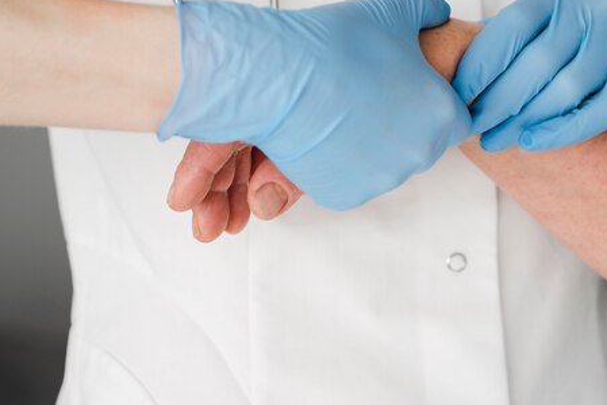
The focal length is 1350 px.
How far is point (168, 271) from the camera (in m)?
0.82
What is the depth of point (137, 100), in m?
0.71
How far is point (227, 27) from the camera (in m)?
0.70
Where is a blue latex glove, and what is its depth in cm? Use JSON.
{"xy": [321, 90], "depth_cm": 70.8}
